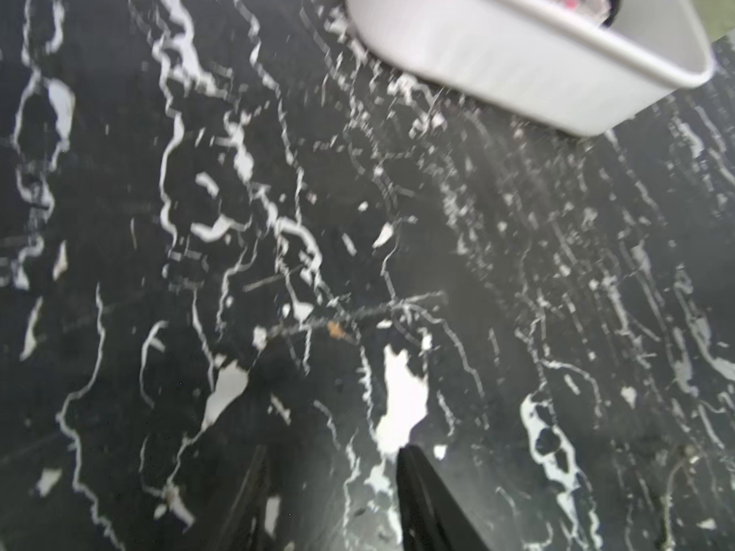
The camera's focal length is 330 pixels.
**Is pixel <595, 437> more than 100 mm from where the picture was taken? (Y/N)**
Y

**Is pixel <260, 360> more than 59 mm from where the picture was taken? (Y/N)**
Y

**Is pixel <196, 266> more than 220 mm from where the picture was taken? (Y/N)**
N

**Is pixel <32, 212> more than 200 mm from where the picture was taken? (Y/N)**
N

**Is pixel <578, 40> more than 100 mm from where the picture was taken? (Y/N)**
Y

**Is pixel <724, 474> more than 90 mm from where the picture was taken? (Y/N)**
Y

